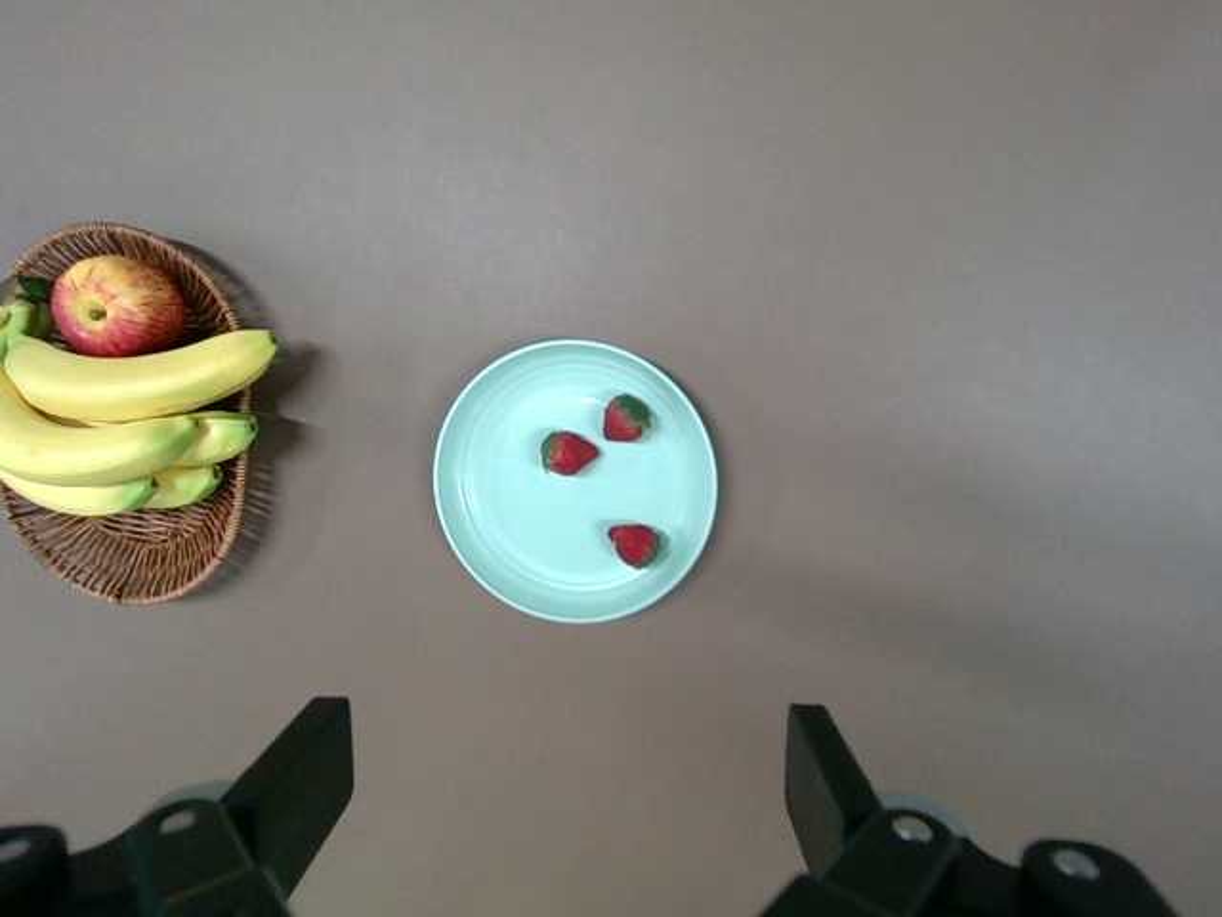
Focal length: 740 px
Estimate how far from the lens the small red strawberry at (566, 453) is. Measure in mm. 506 mm or so.
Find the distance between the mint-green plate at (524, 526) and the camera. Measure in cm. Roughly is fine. 54 cm.
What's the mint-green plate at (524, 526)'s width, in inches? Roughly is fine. Somewhere near 8 in.
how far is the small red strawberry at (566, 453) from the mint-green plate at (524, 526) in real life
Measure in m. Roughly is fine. roughly 0.07 m
